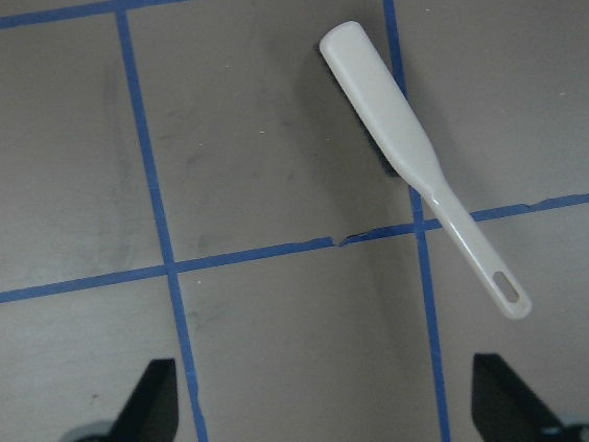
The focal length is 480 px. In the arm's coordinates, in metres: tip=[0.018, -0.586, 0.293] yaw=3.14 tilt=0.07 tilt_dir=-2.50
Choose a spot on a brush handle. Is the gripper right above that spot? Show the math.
Brush handle: pixel (363, 76)
Where the gripper would land: (283, 238)
Gap right in the picture ≈ 0.065 m
Gap up in the picture ≈ 0.137 m
Picture right, in the arm's axes = (cos(yaw), sin(yaw)) = (cos(3.14), sin(3.14)) = (-1.000, 0.002)
Picture up, in the arm's axes = (-sin(yaw), cos(yaw)) = (-0.002, -1.000)
Move = gap right * picture right + gap up * picture up = 0.065 * (-1.000, 0.002) + 0.137 * (-0.002, -1.000) = (-0.065, -0.137) m
Target = tip + move = (0.018, -0.586) + (-0.065, -0.137) = (-0.047, -0.723) m
Length of the move = sqrt((-0.065)^2 + (-0.137)^2) = 0.152 m
Lined up (within 0.02 m)? 0.152 >= 0.02, so no
